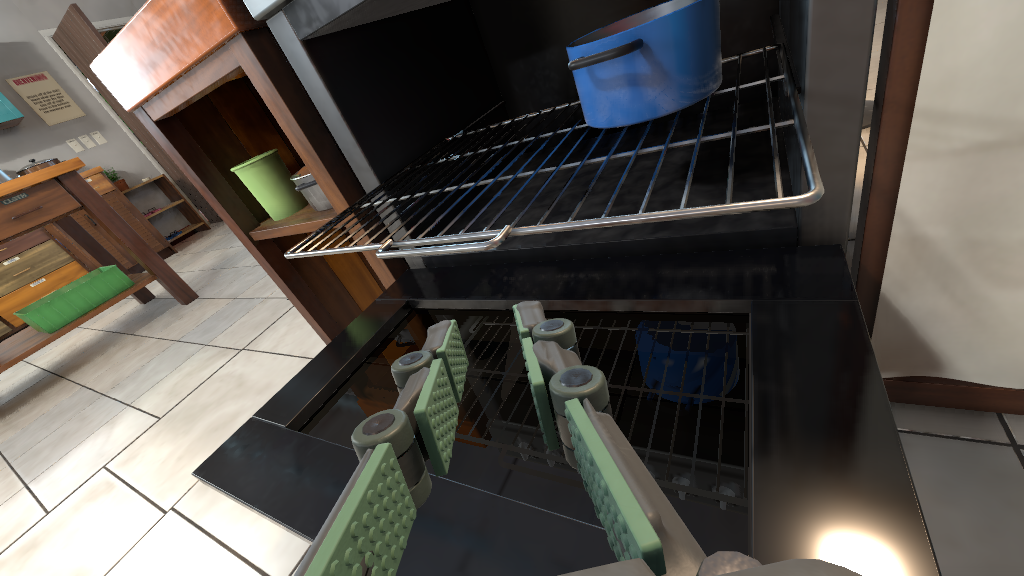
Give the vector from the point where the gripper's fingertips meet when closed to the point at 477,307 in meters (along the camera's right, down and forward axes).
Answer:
(-0.048, 0.004, 0.487)

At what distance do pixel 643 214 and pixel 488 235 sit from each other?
0.145 metres

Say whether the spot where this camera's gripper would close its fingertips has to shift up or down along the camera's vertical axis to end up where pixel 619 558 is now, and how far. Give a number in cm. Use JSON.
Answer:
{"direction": "down", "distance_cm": 2.6}

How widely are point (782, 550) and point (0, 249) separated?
4887 mm

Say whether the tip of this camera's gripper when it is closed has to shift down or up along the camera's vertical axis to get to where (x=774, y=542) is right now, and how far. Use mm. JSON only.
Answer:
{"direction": "down", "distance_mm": 138}

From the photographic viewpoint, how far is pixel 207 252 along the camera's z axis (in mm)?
3389

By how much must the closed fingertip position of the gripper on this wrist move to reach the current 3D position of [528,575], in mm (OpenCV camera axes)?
(21, 183, 122)

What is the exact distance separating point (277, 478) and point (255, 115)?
1.037 m

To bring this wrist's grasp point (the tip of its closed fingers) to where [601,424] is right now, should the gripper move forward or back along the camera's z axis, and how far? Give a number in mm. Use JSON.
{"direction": "back", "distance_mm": 77}

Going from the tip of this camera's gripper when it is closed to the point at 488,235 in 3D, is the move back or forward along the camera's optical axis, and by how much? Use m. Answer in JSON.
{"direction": "forward", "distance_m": 0.211}

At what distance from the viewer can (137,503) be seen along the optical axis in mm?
1028

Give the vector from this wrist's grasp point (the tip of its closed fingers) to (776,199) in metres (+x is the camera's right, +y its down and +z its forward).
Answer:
(0.182, -0.086, 0.090)

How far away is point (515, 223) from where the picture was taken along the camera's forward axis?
376mm

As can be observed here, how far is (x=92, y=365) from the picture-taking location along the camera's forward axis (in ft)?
6.714

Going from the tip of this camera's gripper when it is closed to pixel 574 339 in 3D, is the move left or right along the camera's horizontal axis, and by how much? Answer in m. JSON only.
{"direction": "right", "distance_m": 0.032}

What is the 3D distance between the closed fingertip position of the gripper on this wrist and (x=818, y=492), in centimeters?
26.9

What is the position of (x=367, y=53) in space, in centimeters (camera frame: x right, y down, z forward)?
(-26.3, -42.7, 71.9)

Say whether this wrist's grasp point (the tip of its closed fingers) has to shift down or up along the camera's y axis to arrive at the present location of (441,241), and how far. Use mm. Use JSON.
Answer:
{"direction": "up", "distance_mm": 77}

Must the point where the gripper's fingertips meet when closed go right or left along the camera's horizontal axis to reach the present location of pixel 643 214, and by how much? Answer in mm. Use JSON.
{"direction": "right", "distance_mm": 110}

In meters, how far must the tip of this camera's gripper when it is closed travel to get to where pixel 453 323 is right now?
0.024
